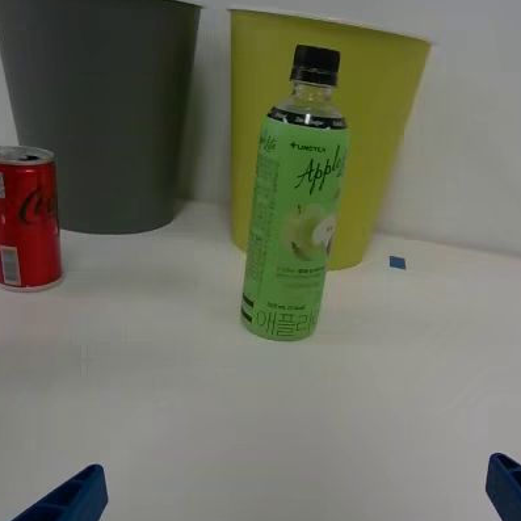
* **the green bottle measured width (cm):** 6
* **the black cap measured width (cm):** 3
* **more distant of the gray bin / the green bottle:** gray bin
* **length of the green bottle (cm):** 21
